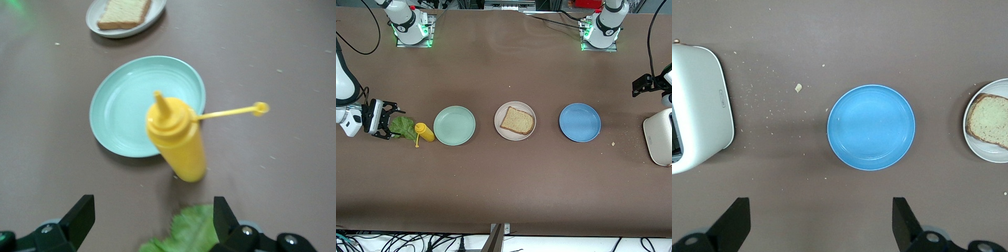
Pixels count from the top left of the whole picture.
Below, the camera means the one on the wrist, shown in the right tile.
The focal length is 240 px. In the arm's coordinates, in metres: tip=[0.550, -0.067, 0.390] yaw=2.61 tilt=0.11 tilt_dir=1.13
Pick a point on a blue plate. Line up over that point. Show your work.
Blue plate: pixel (871, 128)
Spot straight below the gripper: (831, 104)
Gap right in the image ≈ 0.092 m
Gap up in the image ≈ -0.056 m
Image right, in the arm's axes = (cos(yaw), sin(yaw)) = (cos(2.61), sin(2.61)) = (-0.862, 0.507)
Image up, in the arm's axes = (-sin(yaw), cos(yaw)) = (-0.507, -0.862)
Move = gap right × image right + gap up × image up = 0.092 × (-0.862, 0.507) + (-0.056) × (-0.507, -0.862) = (-0.051, 0.095) m
Goal = tip + move = (0.550, -0.067) + (-0.051, 0.095) = (0.499, 0.028) m
Distance to move = √((-0.051)² + 0.095²) = 0.108 m
Lined up before the move (within 0.02 m)? 0.108 ≥ 0.02, so no
